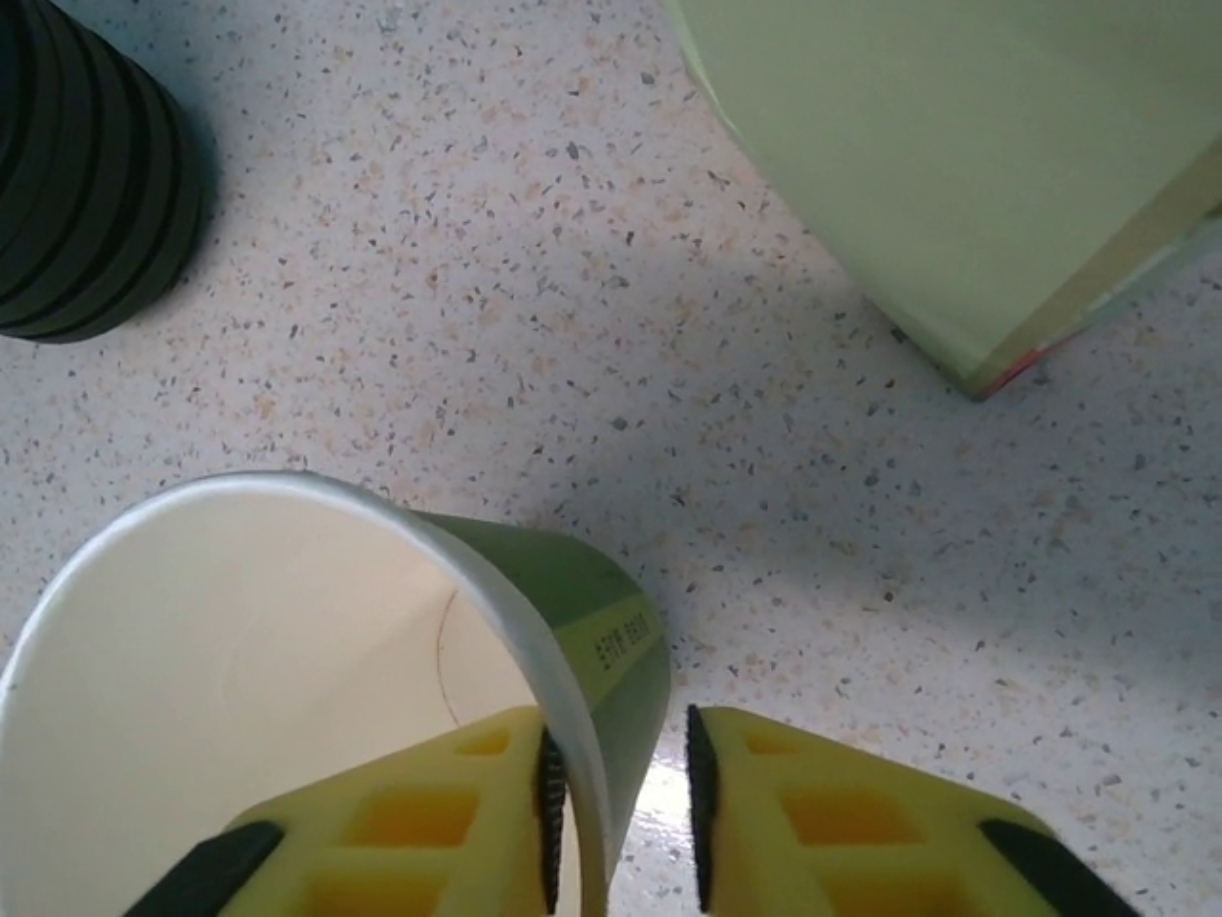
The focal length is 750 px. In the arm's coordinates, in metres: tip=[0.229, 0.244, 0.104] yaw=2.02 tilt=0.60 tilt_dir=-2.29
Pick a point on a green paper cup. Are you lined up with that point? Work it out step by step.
Green paper cup: at (260, 635)
Spot straight below the gripper: (624, 744)
Offset right in the picture ~ -0.074 m
Offset up in the picture ~ 0.008 m
Picture right, in the arm's axes = (cos(yaw), sin(yaw)) = (cos(2.02), sin(2.02)) = (-0.434, 0.901)
Picture up, in the arm's axes = (-sin(yaw), cos(yaw)) = (-0.901, -0.434)
Move = offset right * picture right + offset up * picture up = -0.074 * (-0.434, 0.901) + 0.008 * (-0.901, -0.434) = (0.025, -0.070) m
Target = tip + move = (0.229, 0.244) + (0.025, -0.070) = (0.254, 0.174) m
Length of the move = sqrt(0.025**2 + (-0.070)**2) = 0.074 m
Lined up (within 0.02 m)? 0.074 >= 0.02, so no
